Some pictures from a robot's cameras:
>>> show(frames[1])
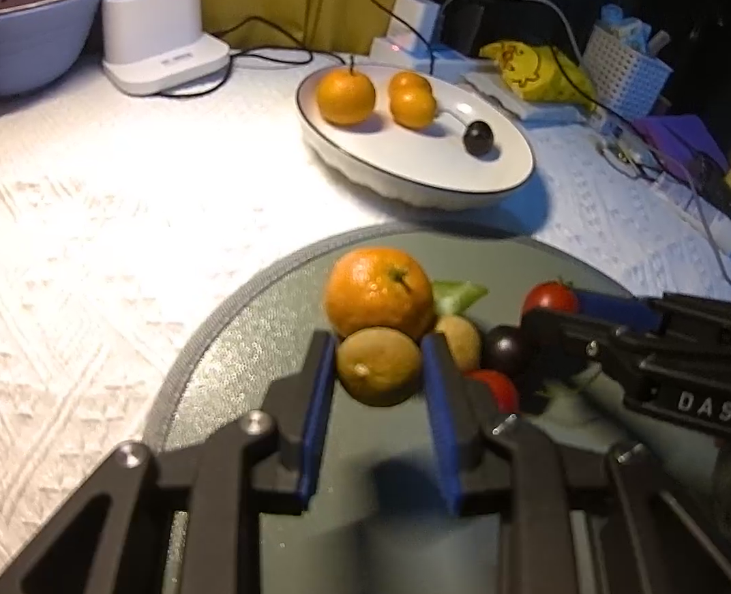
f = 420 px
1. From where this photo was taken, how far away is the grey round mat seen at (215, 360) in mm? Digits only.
156
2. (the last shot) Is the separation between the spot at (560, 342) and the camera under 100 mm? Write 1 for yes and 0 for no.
0
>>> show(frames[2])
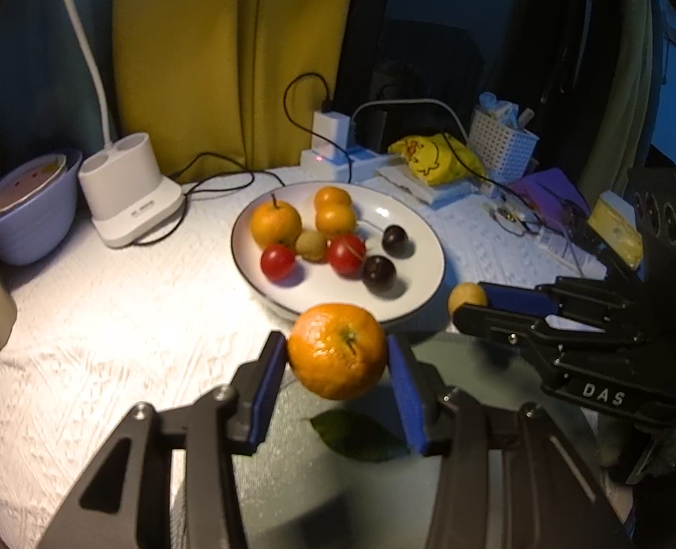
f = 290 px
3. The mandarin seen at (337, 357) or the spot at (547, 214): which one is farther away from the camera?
spot at (547, 214)
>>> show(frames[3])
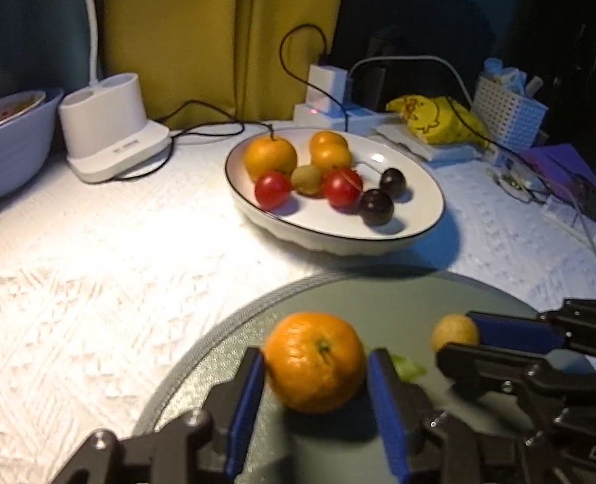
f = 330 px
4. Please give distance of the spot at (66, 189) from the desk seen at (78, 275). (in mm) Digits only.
124
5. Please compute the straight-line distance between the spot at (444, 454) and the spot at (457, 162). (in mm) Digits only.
401
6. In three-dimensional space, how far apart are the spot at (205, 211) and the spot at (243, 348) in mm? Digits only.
123
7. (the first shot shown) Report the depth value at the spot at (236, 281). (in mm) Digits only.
185
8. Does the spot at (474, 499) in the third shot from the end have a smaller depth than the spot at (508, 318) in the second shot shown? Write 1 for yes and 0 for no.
1
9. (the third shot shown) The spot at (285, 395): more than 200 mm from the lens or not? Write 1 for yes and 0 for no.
0
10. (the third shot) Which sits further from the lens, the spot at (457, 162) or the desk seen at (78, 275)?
spot at (457, 162)
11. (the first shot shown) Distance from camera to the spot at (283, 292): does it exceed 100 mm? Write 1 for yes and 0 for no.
1
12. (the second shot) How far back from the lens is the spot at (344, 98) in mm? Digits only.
373
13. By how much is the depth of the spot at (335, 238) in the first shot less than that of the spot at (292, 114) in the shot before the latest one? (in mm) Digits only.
96
